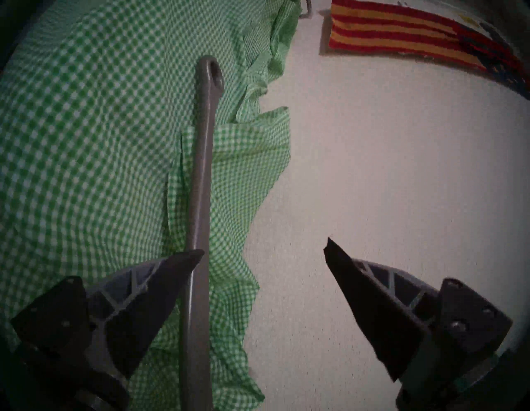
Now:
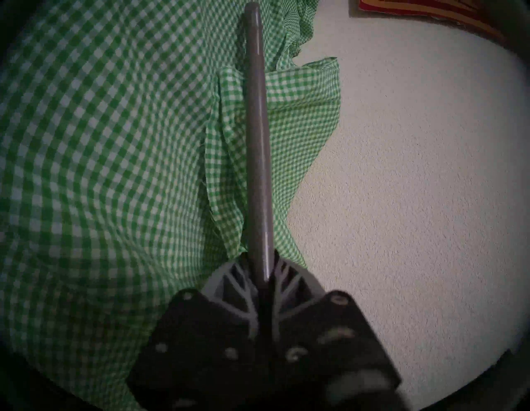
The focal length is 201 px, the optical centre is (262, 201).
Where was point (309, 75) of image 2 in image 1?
[259, 126]
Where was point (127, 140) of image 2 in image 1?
[98, 189]
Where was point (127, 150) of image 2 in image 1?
[99, 196]
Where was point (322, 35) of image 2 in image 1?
[292, 74]
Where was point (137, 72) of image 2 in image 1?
[108, 139]
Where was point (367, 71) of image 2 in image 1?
[328, 110]
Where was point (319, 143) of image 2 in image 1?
[273, 178]
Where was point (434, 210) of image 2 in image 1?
[378, 238]
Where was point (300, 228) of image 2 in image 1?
[259, 251]
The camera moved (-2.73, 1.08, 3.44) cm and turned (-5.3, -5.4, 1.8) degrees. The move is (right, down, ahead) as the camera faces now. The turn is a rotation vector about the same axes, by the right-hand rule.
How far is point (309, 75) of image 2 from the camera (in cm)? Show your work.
Same point in image 1: (259, 126)
Lens distortion: too large to triangulate
Depth ≈ 15.5 cm
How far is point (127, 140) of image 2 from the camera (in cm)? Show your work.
Same point in image 1: (98, 189)
Lens distortion: too large to triangulate
Depth ≈ 7.3 cm
